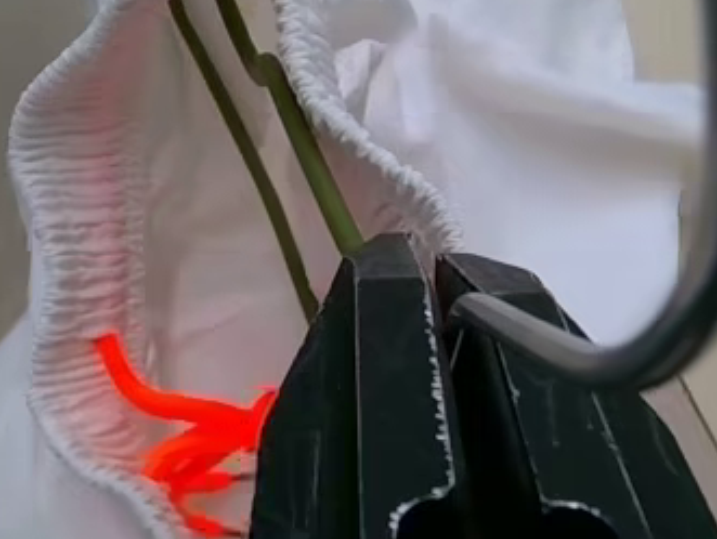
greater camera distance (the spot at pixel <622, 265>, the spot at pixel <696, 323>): The spot at pixel <622, 265>.
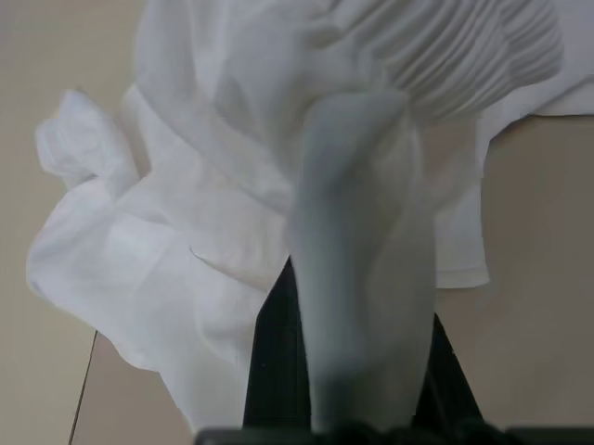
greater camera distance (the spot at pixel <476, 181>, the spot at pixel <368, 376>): The spot at pixel <476, 181>.
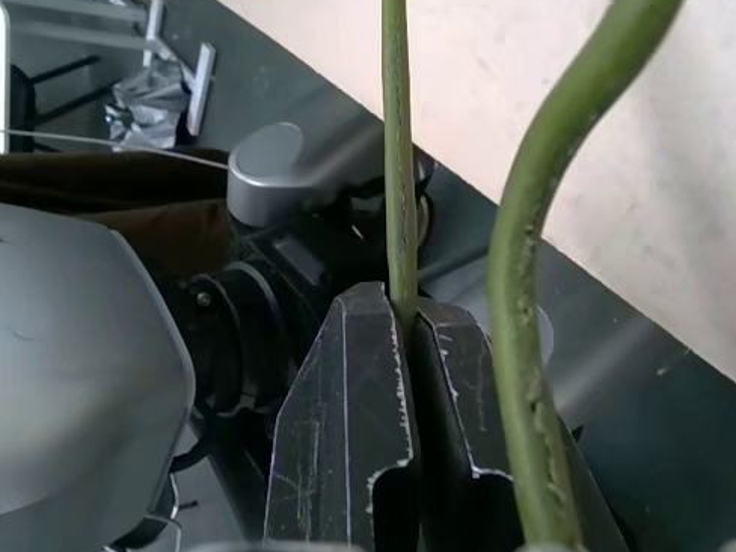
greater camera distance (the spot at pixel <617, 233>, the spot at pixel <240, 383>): The spot at pixel <240, 383>.
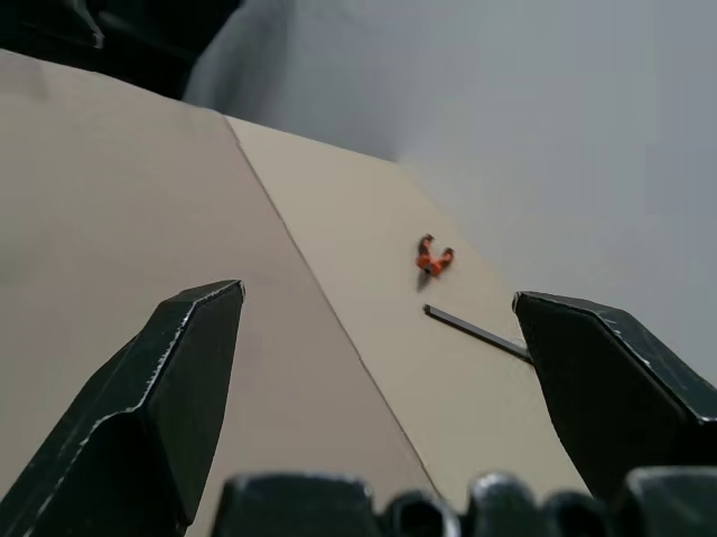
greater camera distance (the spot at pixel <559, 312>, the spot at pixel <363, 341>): The spot at pixel <363, 341>.
